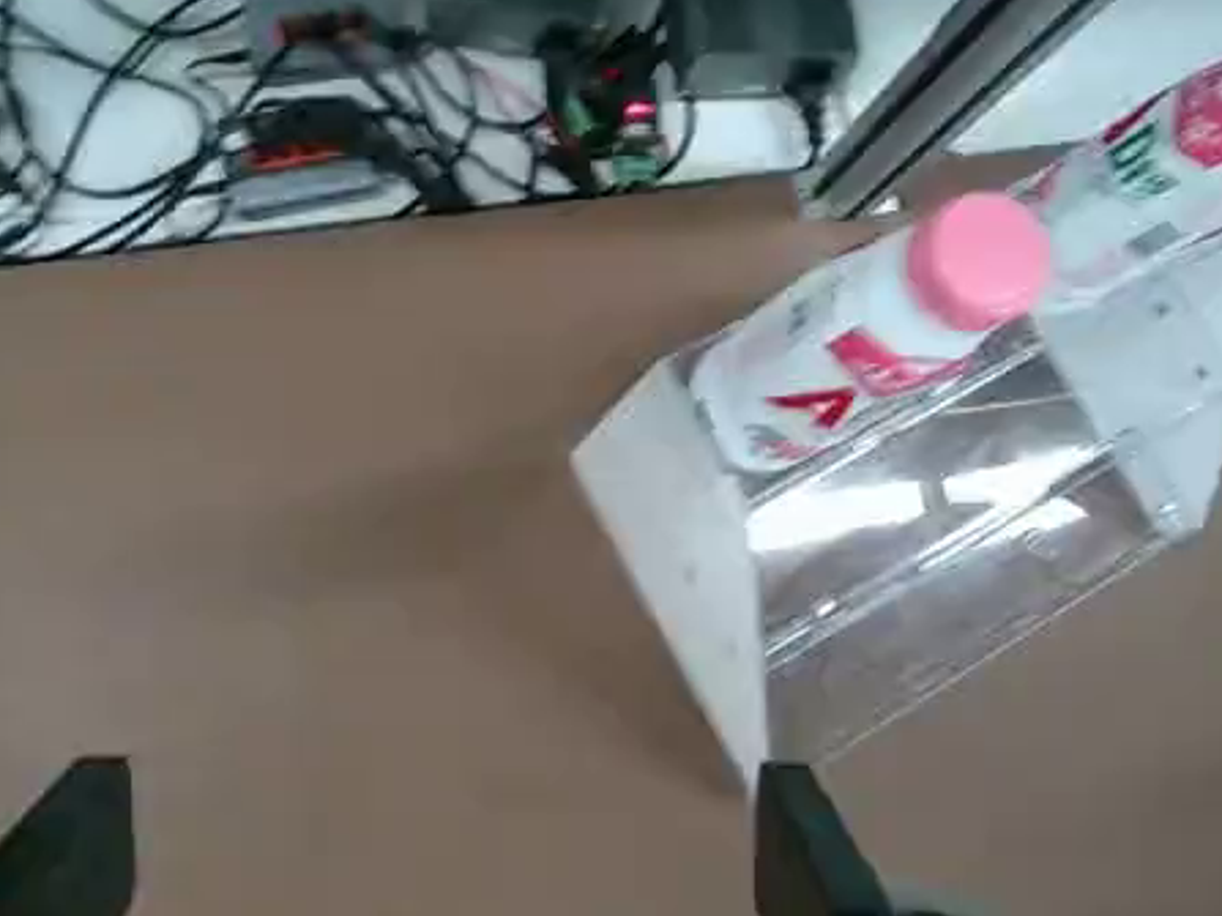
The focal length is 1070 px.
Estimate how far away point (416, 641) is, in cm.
64.6
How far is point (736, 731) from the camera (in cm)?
61.6
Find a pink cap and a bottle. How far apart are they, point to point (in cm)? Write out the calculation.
Pink cap: at (980, 252), depth ~ 31.1 cm
Bottle: at (895, 315), depth ~ 33.2 cm
Gap across the image ~ 2.4 cm
Depth gap = 33.2 - 31.1 = 2.1 cm
Straight-line distance = sqrt(gap across the image**2 + depth gap**2) = sqrt(2.4**2 + 2.1**2) = 3.2 cm
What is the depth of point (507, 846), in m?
0.625
